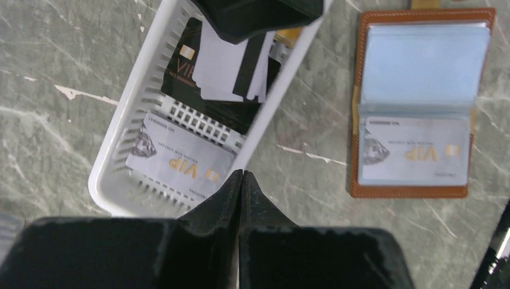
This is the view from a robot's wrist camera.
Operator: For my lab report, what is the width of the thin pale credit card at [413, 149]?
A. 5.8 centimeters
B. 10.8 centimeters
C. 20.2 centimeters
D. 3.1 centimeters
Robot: A. 5.8 centimeters
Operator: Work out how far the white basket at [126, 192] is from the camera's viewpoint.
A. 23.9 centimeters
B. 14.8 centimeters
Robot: A. 23.9 centimeters
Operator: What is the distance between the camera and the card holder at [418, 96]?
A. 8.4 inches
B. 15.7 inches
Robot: A. 8.4 inches
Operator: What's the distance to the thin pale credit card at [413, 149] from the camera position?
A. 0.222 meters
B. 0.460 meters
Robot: A. 0.222 meters
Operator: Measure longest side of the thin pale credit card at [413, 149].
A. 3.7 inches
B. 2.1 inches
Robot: A. 3.7 inches
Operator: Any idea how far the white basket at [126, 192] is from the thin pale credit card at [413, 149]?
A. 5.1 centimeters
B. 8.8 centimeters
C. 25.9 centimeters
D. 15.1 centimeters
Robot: C. 25.9 centimeters
